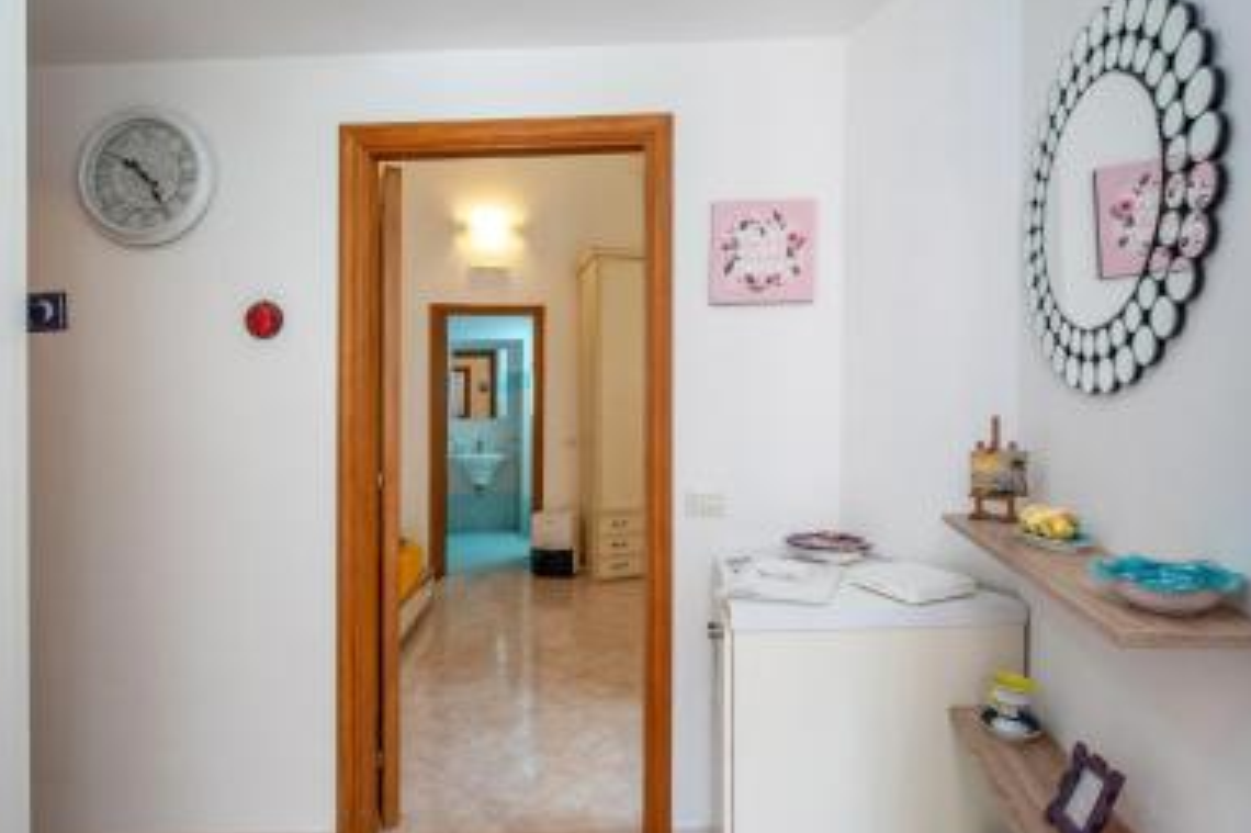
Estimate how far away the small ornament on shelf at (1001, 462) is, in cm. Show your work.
Opposite edges: (999, 416), (997, 519)
Physical span ≈ 20.4 cm
Span in the image = √((999 − 997)² + (519 − 416)²) = 103 px
Focal length ≈ 630 px
Distance from the camera = focal length × physical span ÷ span in the image = 630 × 20.4 ÷ 103 = 124.8 cm
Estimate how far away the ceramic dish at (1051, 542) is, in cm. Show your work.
Opposite edges: (1023, 541), (1091, 544)
Physical span ≈ 11.4 cm
Span in the image = √((1091 − 1023)² + (544 − 541)²) = 68 px
Distance from the camera = focal length × physical span ÷ span in the image = 630 × 11.4 ÷ 68 = 105.6 cm
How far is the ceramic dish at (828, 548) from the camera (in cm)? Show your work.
Opposite edges: (784, 541), (872, 550)
Physical span ≈ 23.6 cm
Span in the image = √((872 − 784)² + (550 − 541)²) = 88 px
Distance from the camera = focal length × physical span ÷ span in the image = 630 × 23.6 ÷ 88 = 169.0 cm
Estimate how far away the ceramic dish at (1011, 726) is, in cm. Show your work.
Opposite edges: (981, 721), (1043, 731)
Physical span ≈ 11.8 cm
Span in the image = √((1043 − 981)² + (731 − 721)²) = 63 px
Distance from the camera = focal length × physical span ÷ span in the image = 630 × 11.8 ÷ 63 = 118.0 cm
